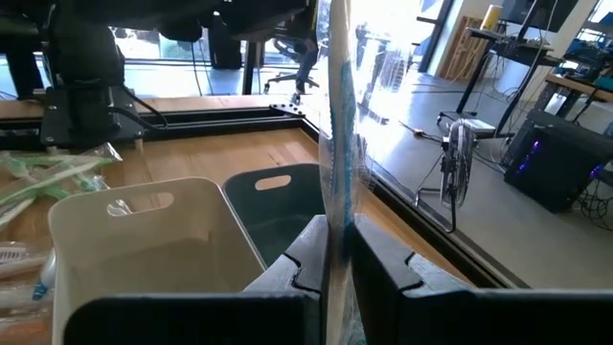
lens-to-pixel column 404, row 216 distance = 0.457m
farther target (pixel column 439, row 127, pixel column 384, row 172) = Pixel column 439, row 127
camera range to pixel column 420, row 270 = 0.066m
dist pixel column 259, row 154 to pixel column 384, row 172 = 1.766m
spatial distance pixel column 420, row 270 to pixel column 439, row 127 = 3.356m
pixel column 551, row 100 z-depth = 2.628m
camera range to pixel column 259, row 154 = 0.530m
